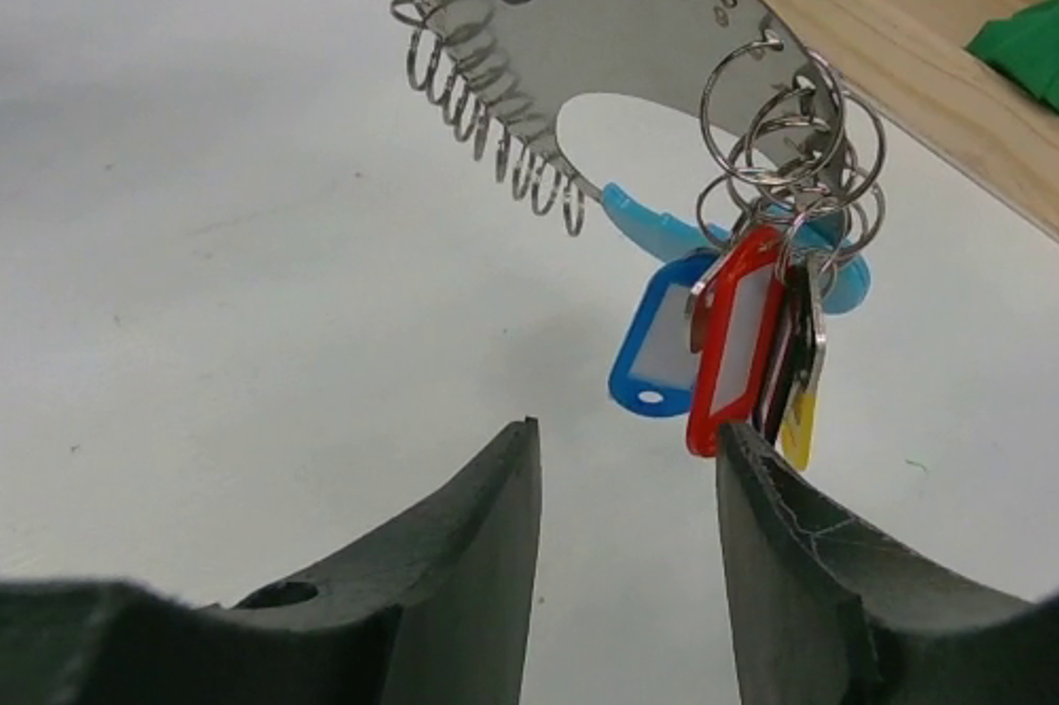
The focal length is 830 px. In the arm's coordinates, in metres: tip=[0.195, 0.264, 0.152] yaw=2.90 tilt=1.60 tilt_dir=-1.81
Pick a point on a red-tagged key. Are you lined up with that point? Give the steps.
Red-tagged key: pixel (733, 339)
Spot straight below the gripper: (553, 693)
Error right in the picture ≈ 0.017 m
Error up in the picture ≈ 0.012 m
Picture right, in the arm's axes = (cos(yaw), sin(yaw)) = (cos(2.90), sin(2.90)) = (-0.971, 0.239)
Picture up, in the arm's axes = (-sin(yaw), cos(yaw)) = (-0.239, -0.971)
Move = error right × picture right + error up × picture up = 0.017 × (-0.971, 0.239) + 0.012 × (-0.239, -0.971) = (-0.019, -0.008) m
New position = tip + move = (0.195, 0.264) + (-0.019, -0.008) = (0.176, 0.256) m
Length of the move = √((-0.019)² + (-0.008)²) = 0.021 m
Lined up (within 0.02 m)? 0.021 ≥ 0.02, so no
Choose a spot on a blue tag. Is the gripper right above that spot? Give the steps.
Blue tag: pixel (659, 365)
Spot straight below the gripper: (553, 693)
Error right in the picture ≈ 0.008 m
Error up in the picture ≈ 0.029 m
Picture right, in the arm's axes = (cos(yaw), sin(yaw)) = (cos(2.90), sin(2.90)) = (-0.971, 0.239)
Picture up, in the arm's axes = (-sin(yaw), cos(yaw)) = (-0.239, -0.971)
Move = error right × picture right + error up × picture up = 0.008 × (-0.971, 0.239) + 0.029 × (-0.239, -0.971) = (-0.015, -0.026) m
New position = tip + move = (0.195, 0.264) + (-0.015, -0.026) = (0.180, 0.238) m
Length of the move = √((-0.015)² + (-0.026)²) = 0.030 m
Lined up (within 0.02 m)? 0.030 ≥ 0.02, so no
